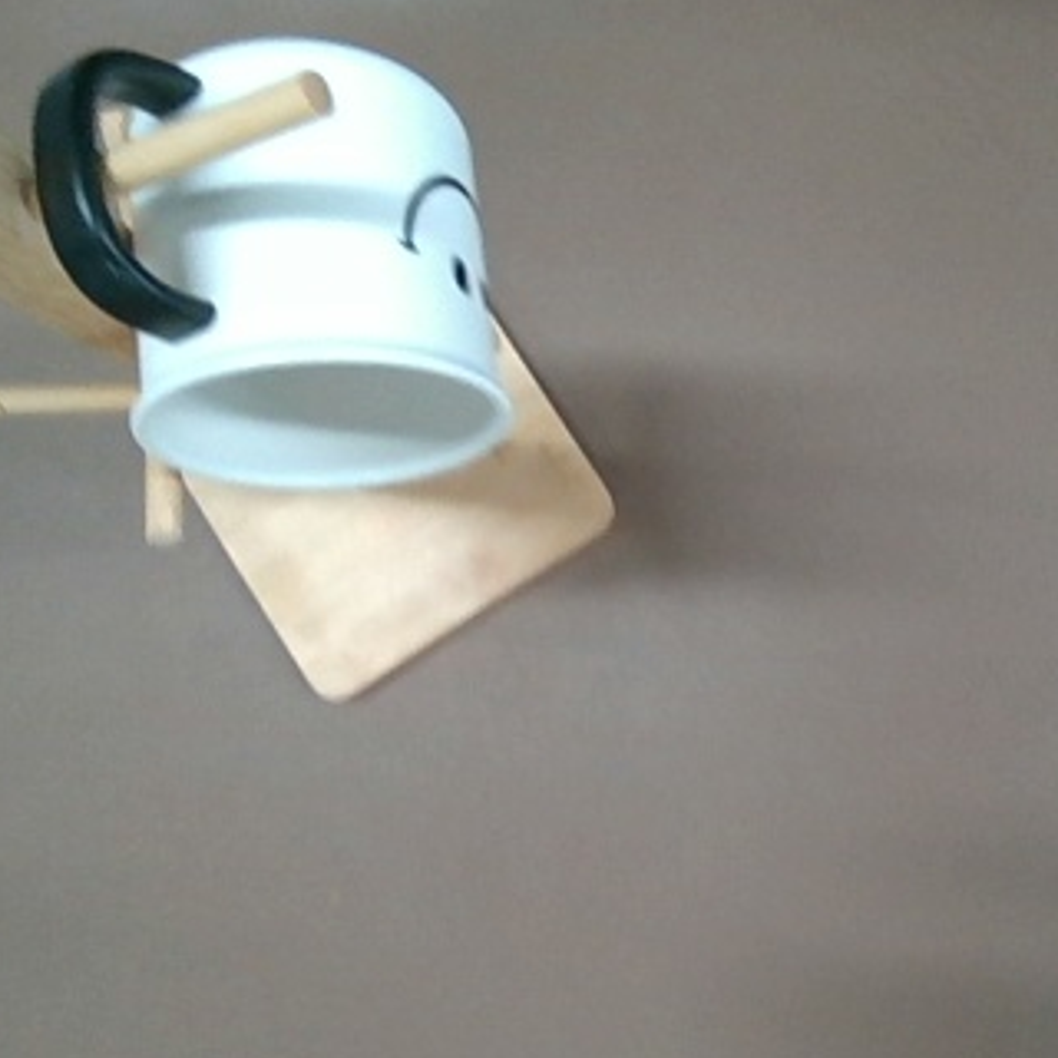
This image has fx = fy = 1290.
Side to side, the width of the cup is about 3.9 inches.
